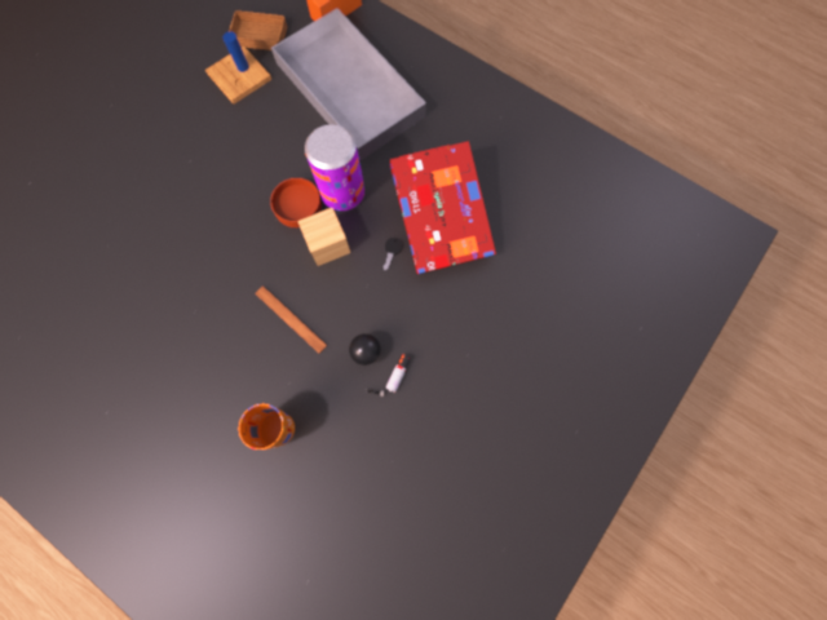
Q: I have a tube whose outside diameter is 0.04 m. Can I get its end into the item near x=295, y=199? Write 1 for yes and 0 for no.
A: 1
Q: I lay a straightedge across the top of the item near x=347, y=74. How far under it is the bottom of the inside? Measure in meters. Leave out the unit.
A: 0.03
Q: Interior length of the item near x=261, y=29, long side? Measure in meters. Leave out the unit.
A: 0.08
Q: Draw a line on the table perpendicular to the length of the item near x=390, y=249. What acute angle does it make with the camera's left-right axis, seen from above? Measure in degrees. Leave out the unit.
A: 21
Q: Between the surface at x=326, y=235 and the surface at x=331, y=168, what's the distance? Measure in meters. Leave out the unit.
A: 0.09
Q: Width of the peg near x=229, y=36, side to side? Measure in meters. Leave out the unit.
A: 0.02
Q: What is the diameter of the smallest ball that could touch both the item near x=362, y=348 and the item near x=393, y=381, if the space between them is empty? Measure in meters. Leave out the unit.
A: 0.03
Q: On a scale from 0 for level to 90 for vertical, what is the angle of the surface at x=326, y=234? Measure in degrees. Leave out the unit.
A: 0
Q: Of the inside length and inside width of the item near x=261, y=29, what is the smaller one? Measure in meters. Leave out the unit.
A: 0.05
